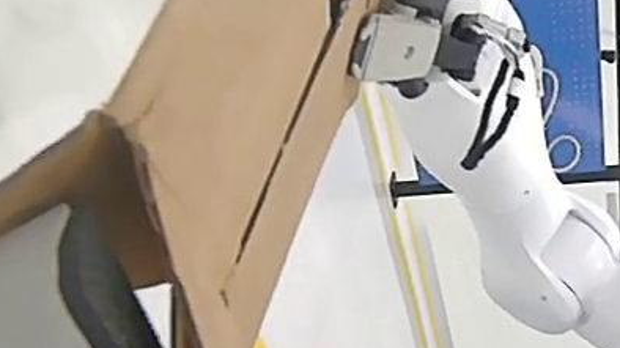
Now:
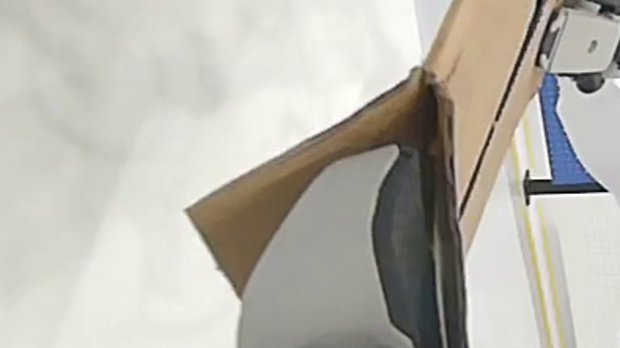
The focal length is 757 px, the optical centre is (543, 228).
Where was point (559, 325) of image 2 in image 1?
[434, 327]
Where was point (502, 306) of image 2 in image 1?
[374, 312]
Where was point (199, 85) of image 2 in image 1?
out of view
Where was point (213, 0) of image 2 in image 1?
out of view
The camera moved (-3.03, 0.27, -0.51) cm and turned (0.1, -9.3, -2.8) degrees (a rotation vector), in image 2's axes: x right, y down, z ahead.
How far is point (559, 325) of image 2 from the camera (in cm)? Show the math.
Same point in image 1: (434, 327)
Lens distortion: small
Corrected for the turn = (434, 327) rotated by (-0.1, 9.3, 2.8) degrees = (553, 325)
Disparity in x = 553 - 559 = -6 px, too small to triangulate
Estimated depth ≈ 411.0 cm
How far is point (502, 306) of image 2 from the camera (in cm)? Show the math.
Same point in image 1: (374, 312)
Lens distortion: small
Corrected for the turn = (374, 312) rotated by (-0.1, 9.3, 2.8) degrees = (496, 306)
Disparity in x = 496 - 502 = -6 px, too small to triangulate
Estimated depth ≈ 321.1 cm
